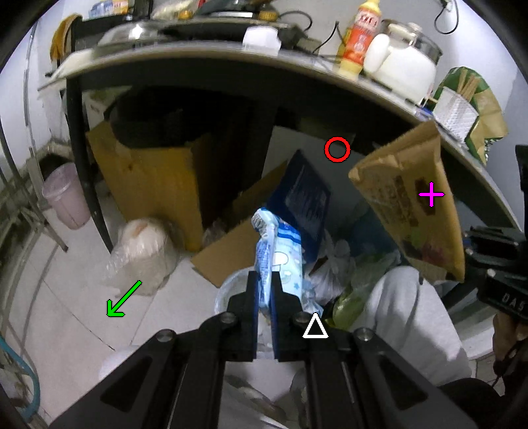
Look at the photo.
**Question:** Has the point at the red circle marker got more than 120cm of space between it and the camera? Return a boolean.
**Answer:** false

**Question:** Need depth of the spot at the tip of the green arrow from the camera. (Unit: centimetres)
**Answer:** 54

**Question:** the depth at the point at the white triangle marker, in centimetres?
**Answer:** 7

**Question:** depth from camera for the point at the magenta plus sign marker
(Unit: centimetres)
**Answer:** 6

